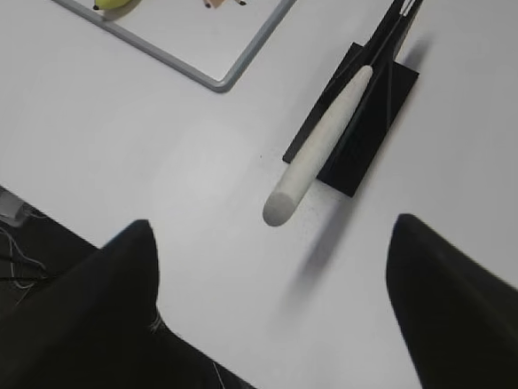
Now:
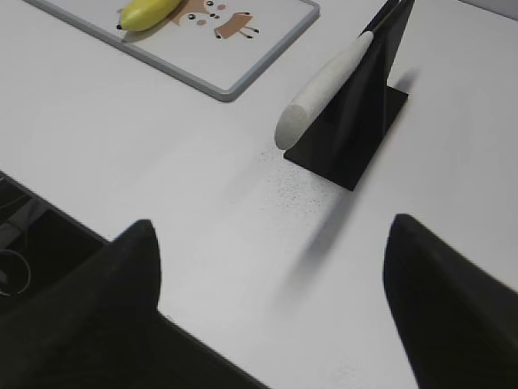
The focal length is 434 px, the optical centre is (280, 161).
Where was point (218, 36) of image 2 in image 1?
[208, 5]
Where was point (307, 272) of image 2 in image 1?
[305, 287]
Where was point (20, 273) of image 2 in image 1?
hidden
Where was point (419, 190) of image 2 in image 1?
[419, 192]
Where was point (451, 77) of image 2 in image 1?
[467, 44]
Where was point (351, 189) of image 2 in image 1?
[351, 195]
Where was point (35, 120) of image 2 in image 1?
[29, 129]
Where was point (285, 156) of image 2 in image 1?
[284, 159]
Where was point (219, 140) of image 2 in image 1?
[216, 143]
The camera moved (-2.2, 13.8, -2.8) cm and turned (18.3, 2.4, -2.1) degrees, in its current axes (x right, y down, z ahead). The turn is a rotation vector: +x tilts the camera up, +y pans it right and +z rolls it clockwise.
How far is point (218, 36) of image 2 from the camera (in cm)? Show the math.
Match in image 1: (208, 5)
Lens distortion: small
Without the rotation = (208, 5) rotated by (-18.3, -2.4, 2.1) degrees = (197, 147)
Shift in y = 147 - 36 = 111 px
Pixels from centre = 147 - 161 = -14 px
Depth = (focal length * move down - pixels from centre * move ahead) / shift = (434 * 13.8 - (-14) * (-2.8)) / 111 = (5989.2 - 39.2) / 111 = 5950 / 111 = 53.6 cm
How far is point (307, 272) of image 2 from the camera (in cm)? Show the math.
Match in image 1: (305, 287)
Lens distortion: small
Without the rotation = (305, 287) rotated by (-18.3, -2.4, 2.1) degrees = (281, 459)
Shift in y = 459 - 272 = 187 px
Pixels from centre = 459 - 161 = 298 px
Depth = (focal length * move down - pixels from centre * move ahead) / shift = (434 * 13.8 - 298 * (-2.8)) / 187 = (5989.2 - (-834.4)) / 187 = 6823.6 / 187 = 36.5 cm
